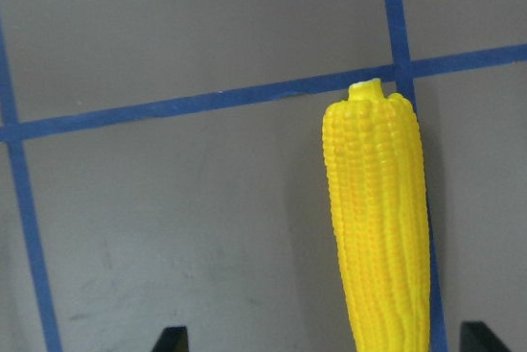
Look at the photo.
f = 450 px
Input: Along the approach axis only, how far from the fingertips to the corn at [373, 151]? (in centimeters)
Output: 6.2
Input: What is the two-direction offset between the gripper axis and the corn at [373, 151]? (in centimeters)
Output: right: 2.9, up: 6.3
